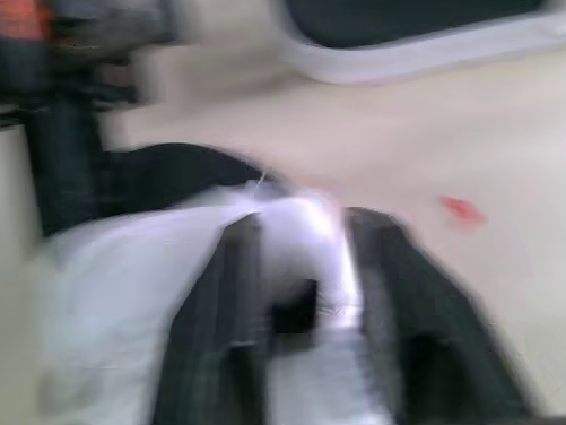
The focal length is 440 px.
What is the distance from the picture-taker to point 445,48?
0.191 meters

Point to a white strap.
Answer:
(299, 246)

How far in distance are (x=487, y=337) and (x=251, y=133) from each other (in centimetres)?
13.4

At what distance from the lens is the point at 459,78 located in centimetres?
18.7

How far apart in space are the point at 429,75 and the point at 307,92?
53mm

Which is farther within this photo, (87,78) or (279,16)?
(279,16)

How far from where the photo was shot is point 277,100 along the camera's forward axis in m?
0.189

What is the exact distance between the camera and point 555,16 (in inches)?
7.23

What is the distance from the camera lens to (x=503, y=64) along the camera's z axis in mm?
188

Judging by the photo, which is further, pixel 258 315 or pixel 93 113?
pixel 93 113

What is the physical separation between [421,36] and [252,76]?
0.074 meters

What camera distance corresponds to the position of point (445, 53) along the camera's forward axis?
0.625 ft

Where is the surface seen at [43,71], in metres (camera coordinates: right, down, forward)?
(-0.070, -0.041, 0.125)

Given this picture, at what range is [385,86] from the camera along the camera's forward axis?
188 mm

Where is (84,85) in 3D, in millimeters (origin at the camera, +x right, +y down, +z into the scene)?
(-65, -41, 139)

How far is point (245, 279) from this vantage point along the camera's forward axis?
7.3 centimetres

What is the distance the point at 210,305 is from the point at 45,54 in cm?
10.0
